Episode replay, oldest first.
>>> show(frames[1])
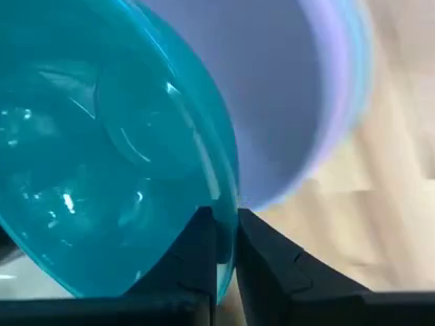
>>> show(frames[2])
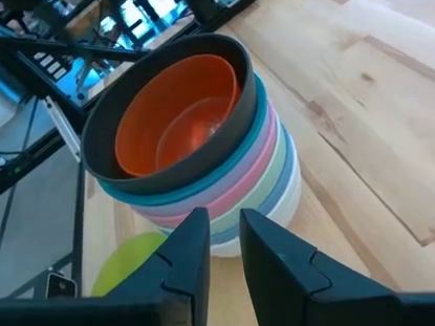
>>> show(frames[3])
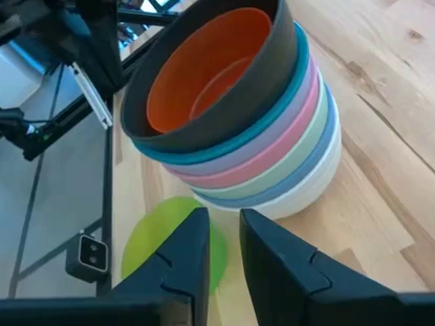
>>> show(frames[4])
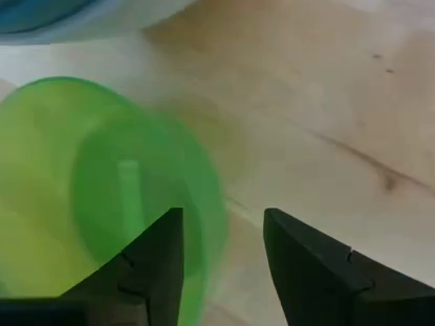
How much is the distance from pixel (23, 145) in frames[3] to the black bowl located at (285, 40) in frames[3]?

approximately 766 mm

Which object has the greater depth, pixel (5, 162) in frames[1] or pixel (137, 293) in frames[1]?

pixel (5, 162) in frames[1]

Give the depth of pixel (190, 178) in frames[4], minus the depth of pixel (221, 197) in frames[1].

47 mm

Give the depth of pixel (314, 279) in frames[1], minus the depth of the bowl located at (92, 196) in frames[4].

-112 mm

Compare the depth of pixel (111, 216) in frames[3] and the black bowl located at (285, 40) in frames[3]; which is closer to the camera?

the black bowl located at (285, 40) in frames[3]

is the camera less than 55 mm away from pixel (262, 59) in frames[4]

no

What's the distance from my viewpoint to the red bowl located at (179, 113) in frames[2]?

approximately 328 mm

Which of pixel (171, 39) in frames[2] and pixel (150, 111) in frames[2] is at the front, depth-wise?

pixel (150, 111) in frames[2]

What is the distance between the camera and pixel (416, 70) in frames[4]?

approximately 116 mm

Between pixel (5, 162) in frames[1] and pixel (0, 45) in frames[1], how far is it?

approximately 60 mm

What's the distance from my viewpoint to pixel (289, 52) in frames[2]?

approximately 524 mm

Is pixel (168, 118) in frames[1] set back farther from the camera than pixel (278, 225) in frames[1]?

no

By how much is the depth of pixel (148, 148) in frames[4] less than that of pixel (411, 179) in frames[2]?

153 mm

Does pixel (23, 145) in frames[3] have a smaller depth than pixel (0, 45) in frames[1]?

no

